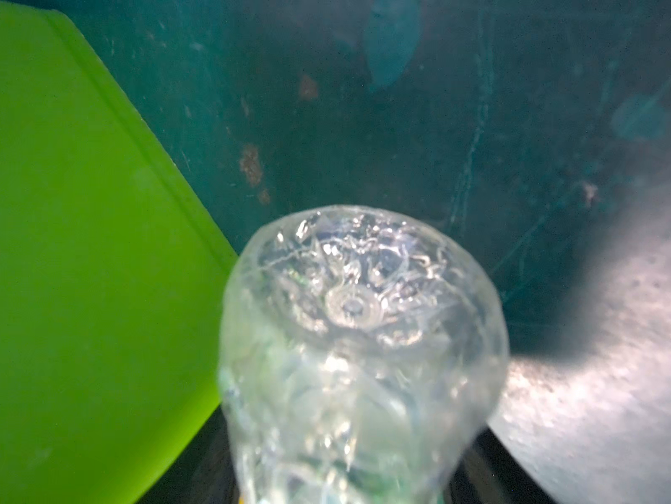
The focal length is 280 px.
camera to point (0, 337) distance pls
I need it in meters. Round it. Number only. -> 0.09
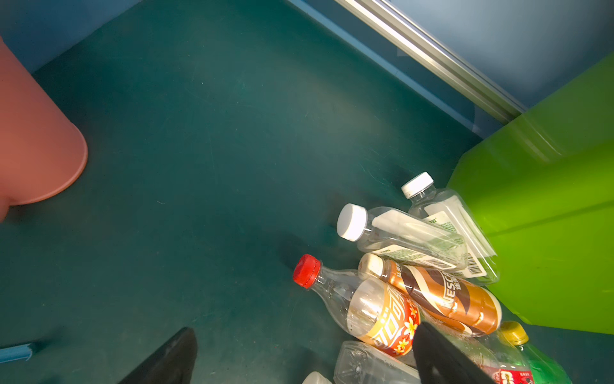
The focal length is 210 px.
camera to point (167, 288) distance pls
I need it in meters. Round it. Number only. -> 0.20
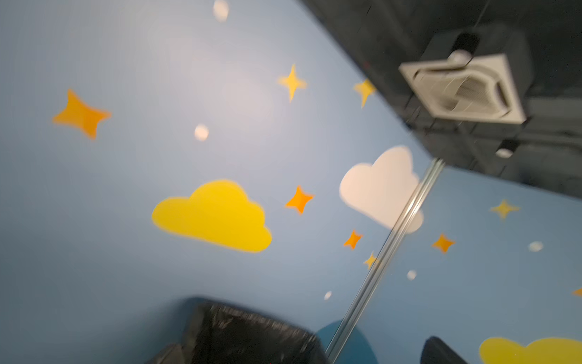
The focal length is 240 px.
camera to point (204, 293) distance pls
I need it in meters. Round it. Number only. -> 0.49
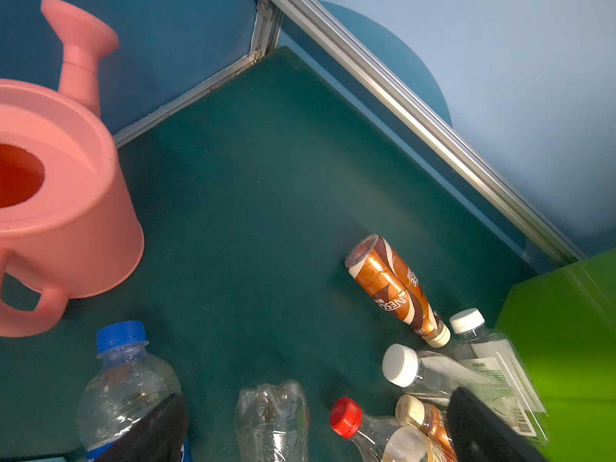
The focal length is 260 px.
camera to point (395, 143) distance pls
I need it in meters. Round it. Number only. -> 0.50
